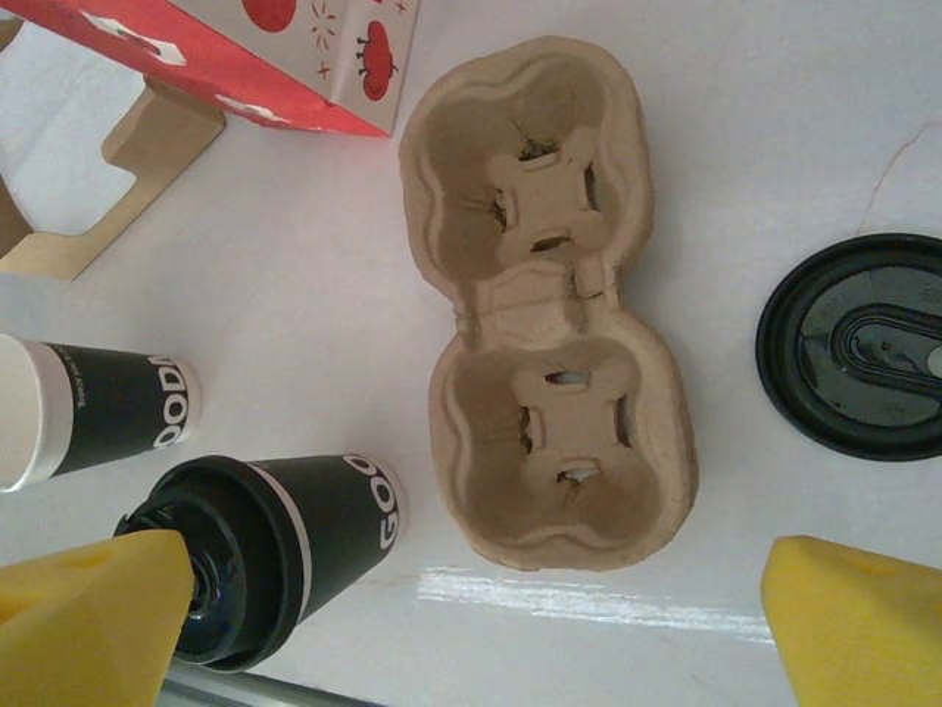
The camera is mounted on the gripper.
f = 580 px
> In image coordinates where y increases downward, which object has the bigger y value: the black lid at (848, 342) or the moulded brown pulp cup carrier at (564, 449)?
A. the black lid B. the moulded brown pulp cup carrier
B
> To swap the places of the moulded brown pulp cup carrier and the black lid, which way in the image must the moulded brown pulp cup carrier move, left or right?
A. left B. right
B
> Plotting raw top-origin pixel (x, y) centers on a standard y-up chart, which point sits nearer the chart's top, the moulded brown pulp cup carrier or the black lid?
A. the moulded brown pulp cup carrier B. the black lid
A
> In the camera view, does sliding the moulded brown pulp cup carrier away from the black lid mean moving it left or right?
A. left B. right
A
